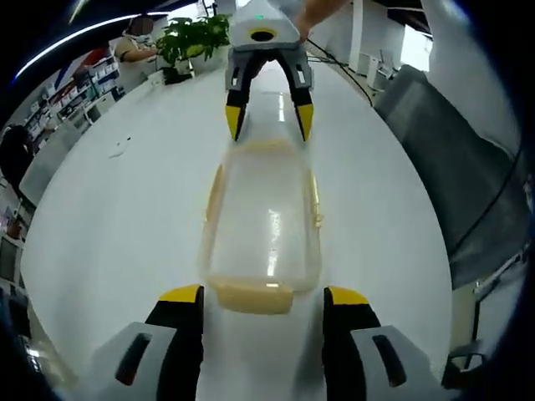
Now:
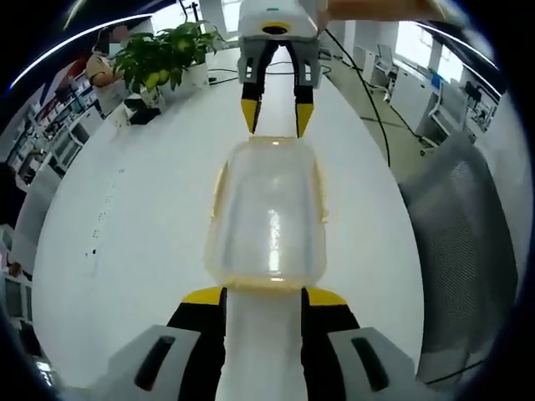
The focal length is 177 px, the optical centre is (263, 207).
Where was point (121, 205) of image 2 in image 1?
[163, 112]
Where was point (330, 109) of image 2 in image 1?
[324, 75]
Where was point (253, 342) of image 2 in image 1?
[269, 153]
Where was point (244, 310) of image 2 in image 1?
[262, 136]
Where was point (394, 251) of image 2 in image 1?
[373, 130]
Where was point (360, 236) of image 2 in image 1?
[344, 117]
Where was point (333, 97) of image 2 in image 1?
[328, 72]
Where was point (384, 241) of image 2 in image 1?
[363, 123]
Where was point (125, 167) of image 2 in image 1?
[165, 99]
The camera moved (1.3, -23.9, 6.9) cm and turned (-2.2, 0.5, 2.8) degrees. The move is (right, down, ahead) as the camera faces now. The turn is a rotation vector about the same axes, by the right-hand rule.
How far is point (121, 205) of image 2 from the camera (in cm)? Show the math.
Same point in image 1: (163, 112)
Lens distortion: too large to triangulate
Depth by eye ≈ 27.2 cm
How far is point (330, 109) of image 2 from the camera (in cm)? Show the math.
Same point in image 1: (324, 75)
Lens distortion: too large to triangulate
Depth by eye ≈ 38.8 cm
